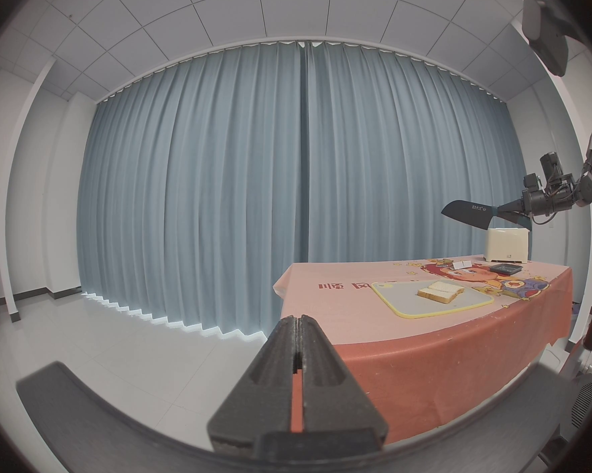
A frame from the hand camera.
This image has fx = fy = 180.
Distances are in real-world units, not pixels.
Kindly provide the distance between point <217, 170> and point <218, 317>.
4.0 ft.
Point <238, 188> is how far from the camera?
4.1 ft.
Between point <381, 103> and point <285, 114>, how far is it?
2.8 ft.
